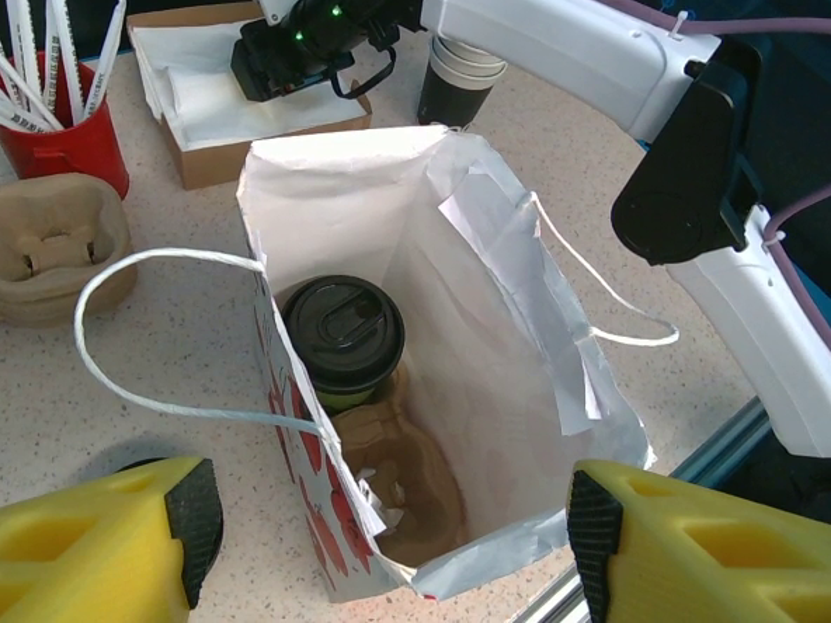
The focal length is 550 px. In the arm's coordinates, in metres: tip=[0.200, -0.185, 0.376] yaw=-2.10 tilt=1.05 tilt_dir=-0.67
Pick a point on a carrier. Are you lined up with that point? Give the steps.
Carrier: pixel (403, 476)
Where the gripper would land if it went straight down: (273, 593)
Gap right in the image ≈ 0.092 m
Gap up in the image ≈ 0.083 m
Image right, in the arm's axes = (cos(yaw), sin(yaw)) = (cos(-2.10), sin(-2.10)) = (-0.505, -0.863)
Image up, in the arm's axes = (-sin(yaw), cos(yaw)) = (0.863, -0.505)
Move = gap right × image right + gap up × image up = 0.092 × (-0.505, -0.863) + 0.083 × (0.863, -0.505) = (0.025, -0.121) m
Target = tip + move = (0.200, -0.185) + (0.025, -0.121) = (0.225, -0.306) m
Length of the move = √(0.025² + (-0.121)²) = 0.124 m
Lined up (within 0.02 m)? 0.124 ≥ 0.02, so no
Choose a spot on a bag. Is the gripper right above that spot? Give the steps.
Bag: pixel (494, 274)
Where the gripper would land if it went straight down: (273, 593)
Gap right in the image ≈ 0.097 m
Gap up in the image ≈ 0.154 m
Image right, in the arm's axes = (cos(yaw), sin(yaw)) = (cos(-2.10), sin(-2.10)) = (-0.505, -0.863)
Image up, in the arm's axes = (-sin(yaw), cos(yaw)) = (0.863, -0.505)
Move = gap right × image right + gap up × image up = 0.097 × (-0.505, -0.863) + 0.154 × (0.863, -0.505) = (0.084, -0.161) m
Target = tip + move = (0.200, -0.185) + (0.084, -0.161) = (0.284, -0.346) m
Length of the move = √(0.084² + (-0.161)²) = 0.182 m
Lined up (within 0.02 m)? 0.182 ≥ 0.02, so no
